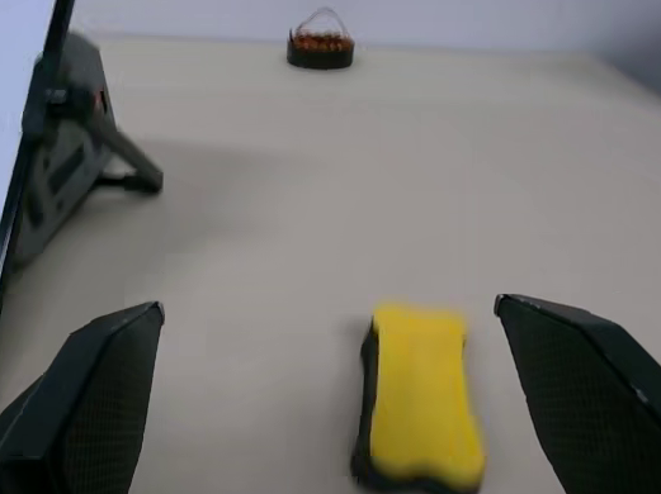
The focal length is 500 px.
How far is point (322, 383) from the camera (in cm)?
20.3
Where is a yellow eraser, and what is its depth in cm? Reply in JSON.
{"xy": [424, 397], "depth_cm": 18.2}
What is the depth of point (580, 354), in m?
0.074
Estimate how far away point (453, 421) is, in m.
0.175
